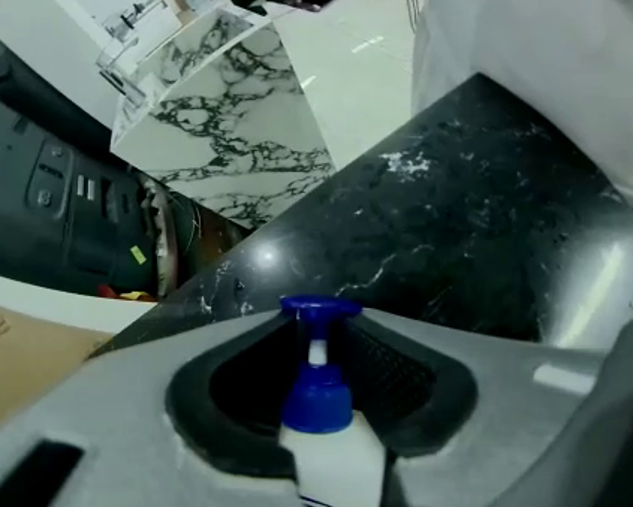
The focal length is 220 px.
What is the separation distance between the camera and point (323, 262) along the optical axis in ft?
0.448

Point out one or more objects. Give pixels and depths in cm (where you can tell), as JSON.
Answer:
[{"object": "bottle", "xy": [343, 489]}, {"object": "black marbled worktop", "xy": [482, 195], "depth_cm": 11.5}]

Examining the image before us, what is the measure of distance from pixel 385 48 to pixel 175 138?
1.956m

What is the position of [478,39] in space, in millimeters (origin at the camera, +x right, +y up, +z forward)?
(135, 163, 105)

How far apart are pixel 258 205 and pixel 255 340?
80.0 cm

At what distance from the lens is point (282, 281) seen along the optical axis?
14.2cm

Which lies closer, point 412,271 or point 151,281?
point 412,271

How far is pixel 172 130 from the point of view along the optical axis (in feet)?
1.339

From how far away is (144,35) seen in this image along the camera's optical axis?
73.9 centimetres

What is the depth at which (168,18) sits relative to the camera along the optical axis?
68.9 centimetres

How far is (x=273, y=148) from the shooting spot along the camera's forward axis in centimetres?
62.4

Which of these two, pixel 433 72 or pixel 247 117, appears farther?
pixel 247 117

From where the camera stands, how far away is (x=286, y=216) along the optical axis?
0.149m

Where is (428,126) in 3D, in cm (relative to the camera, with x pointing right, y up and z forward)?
(7.9, 8.4, 12.9)

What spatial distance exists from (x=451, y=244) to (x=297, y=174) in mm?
751

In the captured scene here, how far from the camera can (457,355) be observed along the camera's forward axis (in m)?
0.068

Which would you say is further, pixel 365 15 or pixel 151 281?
pixel 365 15
